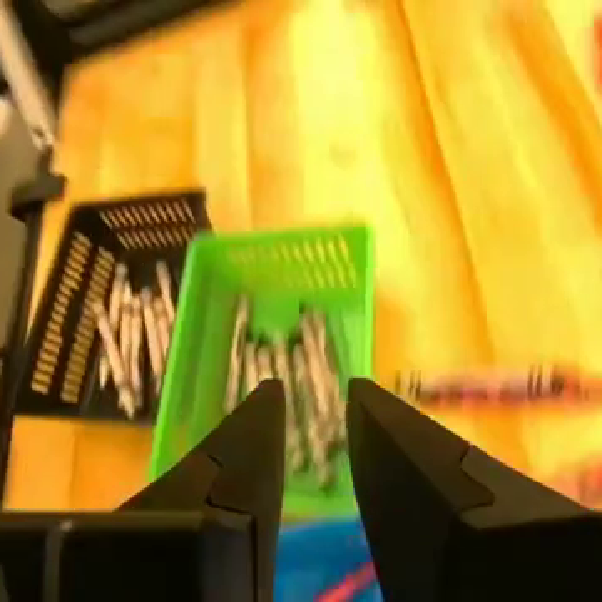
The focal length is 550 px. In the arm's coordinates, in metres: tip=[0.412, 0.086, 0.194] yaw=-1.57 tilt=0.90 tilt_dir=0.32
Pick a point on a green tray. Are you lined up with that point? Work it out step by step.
Green tray: pixel (296, 268)
Going straight down, the gripper lands at: (433, 511)
Offset right in the image ≈ -0.060 m
Offset up in the image ≈ 0.140 m
Image right, in the arm's axes = (cos(yaw), sin(yaw)) = (cos(-1.57), sin(-1.57)) = (0.001, -1.000)
Image up, in the arm's axes = (-sin(yaw), cos(yaw)) = (1.000, 0.001)
Move = offset right * image right + offset up * image up = -0.060 * (0.001, -1.000) + 0.140 * (1.000, 0.001) = (0.140, 0.060) m
Goal = tip + move = (0.412, 0.086) + (0.140, 0.060) = (0.552, 0.146) m
Length of the move = sqrt(0.140^2 + 0.060^2) = 0.152 m
Lined up (within 0.02 m)? 0.152 >= 0.02, so no
